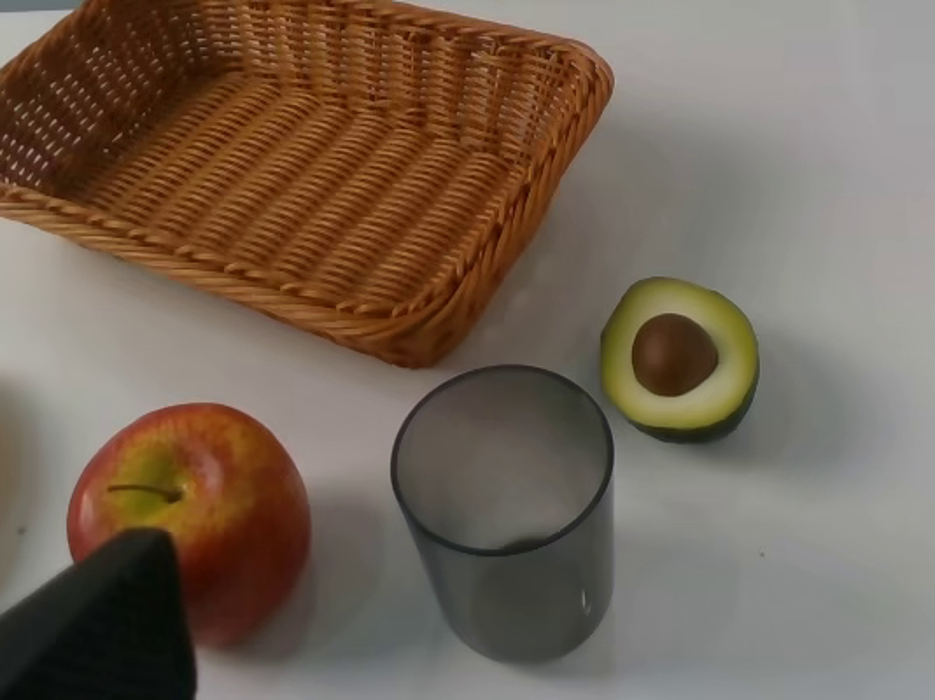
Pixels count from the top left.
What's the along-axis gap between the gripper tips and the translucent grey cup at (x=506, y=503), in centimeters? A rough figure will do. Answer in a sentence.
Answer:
For the fingertips to be even with the translucent grey cup at (x=506, y=503), the arm must advance 24 cm.
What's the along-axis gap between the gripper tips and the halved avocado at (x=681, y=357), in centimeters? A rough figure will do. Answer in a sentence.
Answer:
For the fingertips to be even with the halved avocado at (x=681, y=357), the arm must advance 27 cm.
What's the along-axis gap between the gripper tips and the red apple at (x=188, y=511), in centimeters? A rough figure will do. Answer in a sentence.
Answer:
For the fingertips to be even with the red apple at (x=188, y=511), the arm must advance 20 cm.
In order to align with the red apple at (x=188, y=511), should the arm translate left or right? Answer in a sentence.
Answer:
For alignment with the red apple at (x=188, y=511), the direction of travel is left.
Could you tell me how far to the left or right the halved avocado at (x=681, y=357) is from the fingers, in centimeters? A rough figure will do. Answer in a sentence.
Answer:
The lateral move that lines the hand up with the halved avocado at (x=681, y=357) is 5 cm right.
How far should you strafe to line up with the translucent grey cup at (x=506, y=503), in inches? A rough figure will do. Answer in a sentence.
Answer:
The TCP must translate sideways to align with the translucent grey cup at (x=506, y=503), by 1 in left.
